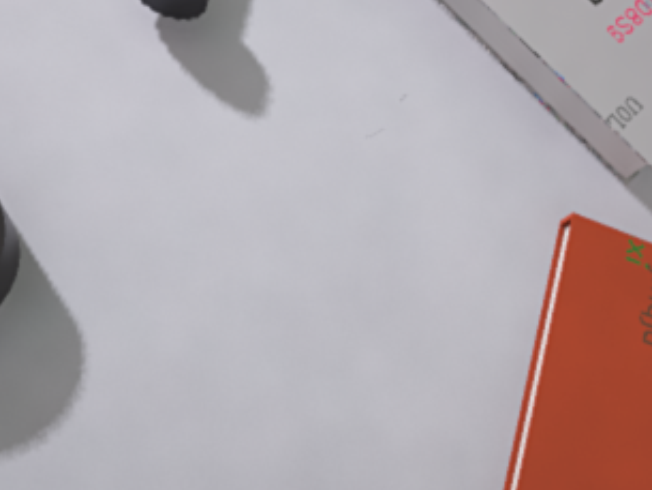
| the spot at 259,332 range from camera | 0.214 m. |
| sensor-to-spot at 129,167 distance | 0.222 m. |
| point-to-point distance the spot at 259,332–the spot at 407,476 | 0.060 m. |
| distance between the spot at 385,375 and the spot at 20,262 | 0.111 m. |
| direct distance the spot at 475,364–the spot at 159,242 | 0.104 m. |
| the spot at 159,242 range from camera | 0.217 m. |
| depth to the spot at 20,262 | 0.207 m. |
